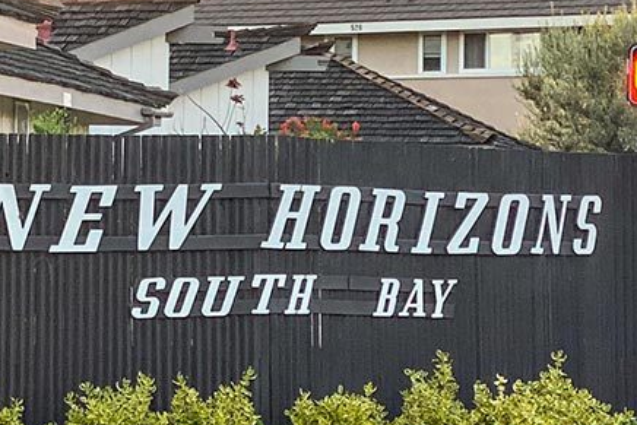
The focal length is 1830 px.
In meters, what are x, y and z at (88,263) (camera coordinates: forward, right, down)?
(12.35, -1.56, 0.35)

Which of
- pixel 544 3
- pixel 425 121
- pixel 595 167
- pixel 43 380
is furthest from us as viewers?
pixel 544 3

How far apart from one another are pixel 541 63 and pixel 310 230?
3028 cm

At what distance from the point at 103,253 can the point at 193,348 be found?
2.94 feet

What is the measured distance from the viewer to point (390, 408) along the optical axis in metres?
13.1

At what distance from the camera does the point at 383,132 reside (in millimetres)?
35462

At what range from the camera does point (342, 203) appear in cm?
1285

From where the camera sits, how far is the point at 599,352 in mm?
14521

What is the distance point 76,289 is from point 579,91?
29734mm

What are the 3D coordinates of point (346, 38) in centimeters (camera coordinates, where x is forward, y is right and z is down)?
(4818, 75, -458)

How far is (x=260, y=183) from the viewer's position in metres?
12.6

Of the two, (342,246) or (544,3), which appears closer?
(342,246)

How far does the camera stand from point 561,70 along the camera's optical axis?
4139cm

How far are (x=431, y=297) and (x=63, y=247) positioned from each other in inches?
110

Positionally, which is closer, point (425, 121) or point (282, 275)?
point (282, 275)

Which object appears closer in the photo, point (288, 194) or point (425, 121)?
point (288, 194)

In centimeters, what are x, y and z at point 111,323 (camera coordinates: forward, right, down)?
(1238, -140, 75)

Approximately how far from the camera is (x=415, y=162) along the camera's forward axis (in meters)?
13.3

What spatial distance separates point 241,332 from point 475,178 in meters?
2.30

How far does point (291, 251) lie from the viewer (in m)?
12.7

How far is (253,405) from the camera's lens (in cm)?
1248

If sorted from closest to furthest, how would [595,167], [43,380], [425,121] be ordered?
[43,380] → [595,167] → [425,121]

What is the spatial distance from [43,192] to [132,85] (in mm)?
12864
